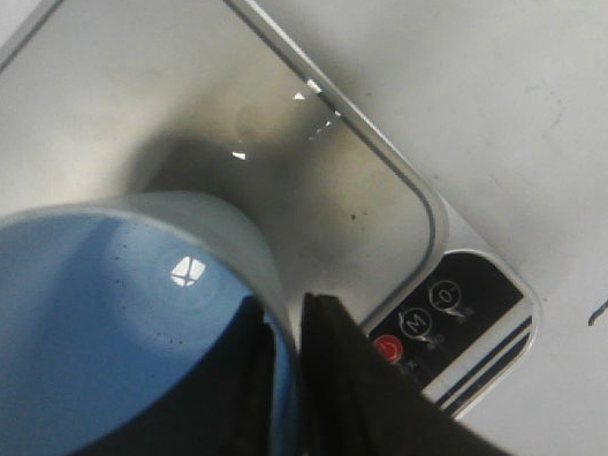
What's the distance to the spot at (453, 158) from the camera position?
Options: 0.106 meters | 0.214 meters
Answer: 0.214 meters
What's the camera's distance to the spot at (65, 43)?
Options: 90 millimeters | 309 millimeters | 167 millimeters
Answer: 167 millimeters
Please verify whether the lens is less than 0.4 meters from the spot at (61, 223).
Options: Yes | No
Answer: Yes
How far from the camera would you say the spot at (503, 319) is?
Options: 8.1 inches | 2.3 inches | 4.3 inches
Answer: 8.1 inches
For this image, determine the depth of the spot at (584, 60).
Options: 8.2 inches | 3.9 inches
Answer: 8.2 inches
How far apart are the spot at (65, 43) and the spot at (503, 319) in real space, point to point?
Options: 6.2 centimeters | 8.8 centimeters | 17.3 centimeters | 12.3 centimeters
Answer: 17.3 centimeters
